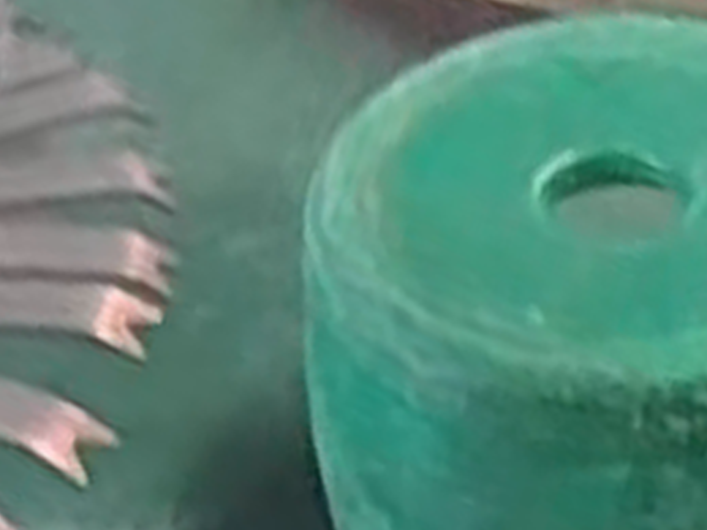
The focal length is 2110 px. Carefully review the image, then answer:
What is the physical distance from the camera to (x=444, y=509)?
2.281 feet

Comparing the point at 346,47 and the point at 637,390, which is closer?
the point at 637,390

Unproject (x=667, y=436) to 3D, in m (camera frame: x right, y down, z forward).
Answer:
(0.097, 0.053, 0.643)

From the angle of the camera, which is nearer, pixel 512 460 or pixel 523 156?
pixel 512 460

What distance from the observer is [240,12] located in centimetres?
106.3

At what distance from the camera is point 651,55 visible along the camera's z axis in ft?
2.527

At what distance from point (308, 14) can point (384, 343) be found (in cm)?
38.0

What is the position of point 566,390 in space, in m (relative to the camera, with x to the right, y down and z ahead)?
(0.065, 0.038, 0.644)

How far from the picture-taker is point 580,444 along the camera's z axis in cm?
65.2

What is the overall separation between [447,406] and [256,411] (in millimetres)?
197

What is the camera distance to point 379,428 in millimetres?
697

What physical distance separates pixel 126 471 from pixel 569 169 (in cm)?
23.8

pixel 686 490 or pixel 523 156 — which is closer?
pixel 686 490

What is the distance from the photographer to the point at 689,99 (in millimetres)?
747

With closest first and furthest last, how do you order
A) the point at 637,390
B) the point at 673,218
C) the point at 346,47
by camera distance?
1. the point at 637,390
2. the point at 673,218
3. the point at 346,47

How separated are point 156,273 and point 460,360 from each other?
30.9 cm

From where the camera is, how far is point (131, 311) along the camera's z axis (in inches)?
13.34

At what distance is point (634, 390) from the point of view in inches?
25.18

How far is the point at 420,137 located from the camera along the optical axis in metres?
0.742

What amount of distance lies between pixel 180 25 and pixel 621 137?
0.397 m

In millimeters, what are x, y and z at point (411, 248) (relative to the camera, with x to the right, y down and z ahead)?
(19, -5, 692)

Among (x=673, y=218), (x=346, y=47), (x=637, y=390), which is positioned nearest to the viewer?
(x=637, y=390)
